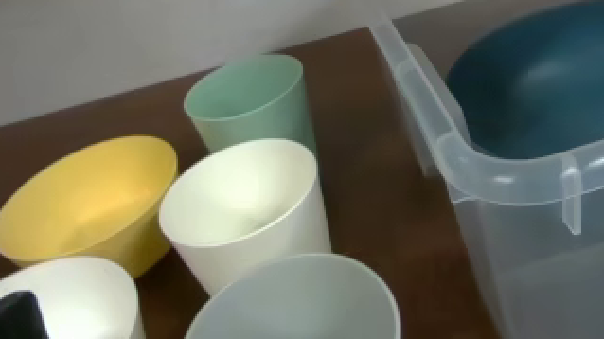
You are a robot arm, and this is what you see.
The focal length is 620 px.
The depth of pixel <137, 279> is 39.5cm.
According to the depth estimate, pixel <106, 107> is 62.1cm from the camera.
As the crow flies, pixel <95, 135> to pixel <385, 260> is 33.7cm.
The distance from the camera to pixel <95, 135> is 57.6cm.
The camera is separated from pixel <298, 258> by 23.9cm.
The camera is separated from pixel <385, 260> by 34.8cm.
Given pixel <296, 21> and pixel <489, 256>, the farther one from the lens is pixel <296, 21>.
